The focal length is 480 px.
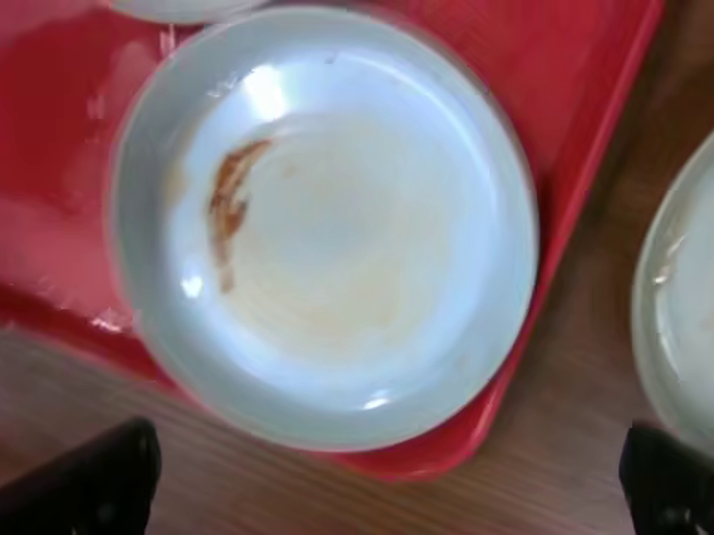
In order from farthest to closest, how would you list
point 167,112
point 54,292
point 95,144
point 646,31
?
point 54,292 > point 95,144 > point 167,112 > point 646,31

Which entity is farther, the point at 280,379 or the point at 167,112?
the point at 280,379

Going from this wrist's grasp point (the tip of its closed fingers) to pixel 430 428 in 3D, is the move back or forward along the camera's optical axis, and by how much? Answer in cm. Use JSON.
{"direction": "forward", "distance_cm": 11.8}

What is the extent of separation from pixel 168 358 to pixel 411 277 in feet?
0.410

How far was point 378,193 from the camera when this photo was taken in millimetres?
207

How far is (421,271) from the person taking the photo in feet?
0.691

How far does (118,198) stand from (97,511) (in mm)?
173

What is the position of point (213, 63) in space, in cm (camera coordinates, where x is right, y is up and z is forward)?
(-5.9, 8.5, 20.4)

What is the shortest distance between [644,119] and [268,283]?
173 mm

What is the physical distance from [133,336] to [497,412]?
0.189 meters

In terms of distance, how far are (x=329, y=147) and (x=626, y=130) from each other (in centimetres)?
11.9

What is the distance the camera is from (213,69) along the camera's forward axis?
0.206m

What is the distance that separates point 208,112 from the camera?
21.4 centimetres

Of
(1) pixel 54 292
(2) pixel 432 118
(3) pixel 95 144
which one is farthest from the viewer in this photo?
(1) pixel 54 292

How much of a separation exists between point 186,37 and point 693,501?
0.234 m

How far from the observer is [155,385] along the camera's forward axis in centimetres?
25.1

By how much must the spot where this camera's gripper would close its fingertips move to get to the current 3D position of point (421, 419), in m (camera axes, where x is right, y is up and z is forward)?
(0.024, -0.035, 0.125)

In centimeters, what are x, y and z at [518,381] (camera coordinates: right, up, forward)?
(7.3, -5.1, 21.3)

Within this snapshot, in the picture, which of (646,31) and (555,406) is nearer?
(646,31)

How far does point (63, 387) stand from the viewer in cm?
28.9

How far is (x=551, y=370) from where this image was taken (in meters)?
0.208

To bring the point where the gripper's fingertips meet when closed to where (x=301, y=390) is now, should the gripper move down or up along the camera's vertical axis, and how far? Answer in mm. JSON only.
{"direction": "down", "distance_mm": 26}

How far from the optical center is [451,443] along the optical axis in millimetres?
217

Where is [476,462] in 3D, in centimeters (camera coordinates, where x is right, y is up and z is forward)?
(5.8, -9.4, 22.9)

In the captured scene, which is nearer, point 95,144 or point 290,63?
point 290,63

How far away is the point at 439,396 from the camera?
22.0 centimetres

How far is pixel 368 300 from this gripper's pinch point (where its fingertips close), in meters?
0.128
